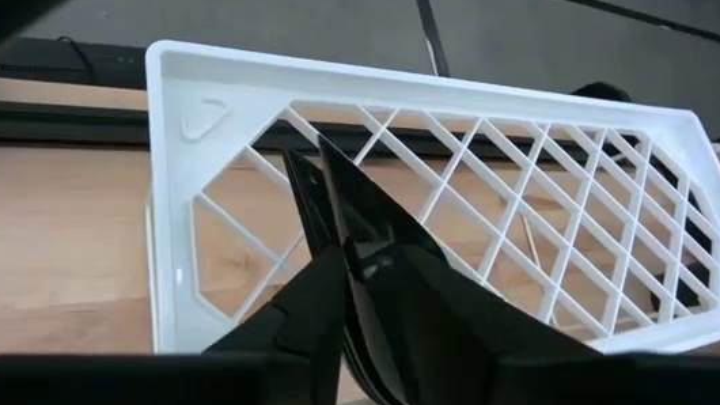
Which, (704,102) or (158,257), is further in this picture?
(704,102)

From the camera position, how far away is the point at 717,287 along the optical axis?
0.875 ft

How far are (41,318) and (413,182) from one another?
280 mm

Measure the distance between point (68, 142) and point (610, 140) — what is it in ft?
1.09

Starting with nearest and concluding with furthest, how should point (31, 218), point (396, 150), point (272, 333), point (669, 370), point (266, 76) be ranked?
point (669, 370), point (272, 333), point (266, 76), point (396, 150), point (31, 218)

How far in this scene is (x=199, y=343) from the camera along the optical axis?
129 mm

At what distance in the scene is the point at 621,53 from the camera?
2.58 meters

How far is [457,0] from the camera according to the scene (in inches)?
80.88

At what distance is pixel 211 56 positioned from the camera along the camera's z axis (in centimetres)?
15.3

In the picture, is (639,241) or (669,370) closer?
(669,370)

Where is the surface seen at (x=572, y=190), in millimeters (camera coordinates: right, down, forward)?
(117, -7, 249)

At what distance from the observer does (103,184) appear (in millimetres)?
266

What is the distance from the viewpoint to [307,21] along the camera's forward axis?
1.60m

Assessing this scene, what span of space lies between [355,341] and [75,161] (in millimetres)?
232

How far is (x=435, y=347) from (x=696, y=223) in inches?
11.35

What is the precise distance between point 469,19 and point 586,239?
6.676 ft

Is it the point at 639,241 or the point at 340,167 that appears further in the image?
the point at 639,241

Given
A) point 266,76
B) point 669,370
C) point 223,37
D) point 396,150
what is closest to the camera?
point 669,370

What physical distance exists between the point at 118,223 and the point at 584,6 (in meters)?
2.96

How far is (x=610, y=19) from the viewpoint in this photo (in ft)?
8.74

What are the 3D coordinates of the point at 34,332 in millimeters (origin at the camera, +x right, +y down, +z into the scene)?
(-175, 70, 226)

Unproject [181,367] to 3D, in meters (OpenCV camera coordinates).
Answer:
(-0.014, 0.013, 0.034)

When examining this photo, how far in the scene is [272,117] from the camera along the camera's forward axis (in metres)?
0.17
